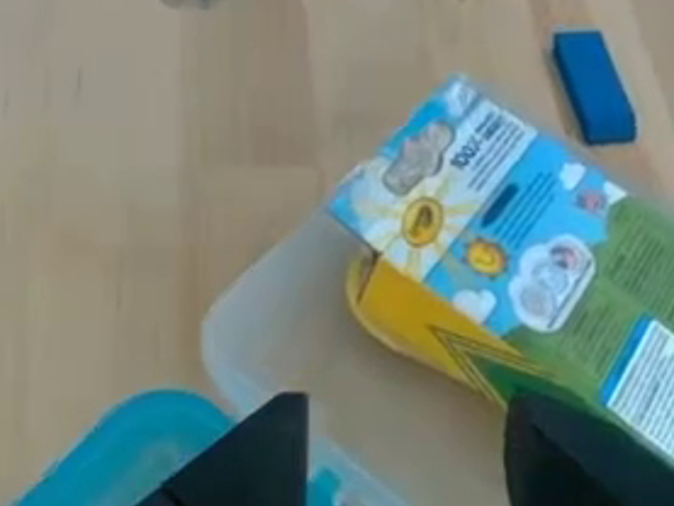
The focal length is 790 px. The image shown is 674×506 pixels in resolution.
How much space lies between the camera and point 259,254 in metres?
0.258

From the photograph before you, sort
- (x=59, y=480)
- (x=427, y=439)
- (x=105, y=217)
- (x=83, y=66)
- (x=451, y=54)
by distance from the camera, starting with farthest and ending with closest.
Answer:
(x=451, y=54), (x=83, y=66), (x=105, y=217), (x=427, y=439), (x=59, y=480)

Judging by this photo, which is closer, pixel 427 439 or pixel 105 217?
pixel 427 439

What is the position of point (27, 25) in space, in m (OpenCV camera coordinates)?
(-0.113, -0.083, 0.292)

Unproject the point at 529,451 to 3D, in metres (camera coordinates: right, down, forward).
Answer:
(0.023, 0.024, 0.092)

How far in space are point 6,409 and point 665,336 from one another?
187mm

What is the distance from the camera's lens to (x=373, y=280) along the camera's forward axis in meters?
0.219

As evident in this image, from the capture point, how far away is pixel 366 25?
314 mm

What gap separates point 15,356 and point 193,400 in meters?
0.055

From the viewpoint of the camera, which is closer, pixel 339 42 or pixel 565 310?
pixel 565 310

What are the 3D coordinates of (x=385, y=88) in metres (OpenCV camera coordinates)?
(0.018, -0.061, 0.299)

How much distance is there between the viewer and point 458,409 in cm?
24.1

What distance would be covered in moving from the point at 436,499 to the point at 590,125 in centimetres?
15.6

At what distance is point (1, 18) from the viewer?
29.2 cm

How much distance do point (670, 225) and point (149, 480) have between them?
0.169 m

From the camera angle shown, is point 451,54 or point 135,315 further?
point 451,54

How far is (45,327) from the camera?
0.775 ft

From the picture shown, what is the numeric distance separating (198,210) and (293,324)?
51mm

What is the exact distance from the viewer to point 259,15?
0.309 metres

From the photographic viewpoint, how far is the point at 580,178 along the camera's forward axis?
9.33 inches

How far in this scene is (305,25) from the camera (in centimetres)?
31.0

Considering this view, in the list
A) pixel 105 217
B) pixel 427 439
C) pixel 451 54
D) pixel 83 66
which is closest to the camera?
pixel 427 439

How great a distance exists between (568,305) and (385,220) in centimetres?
5.5
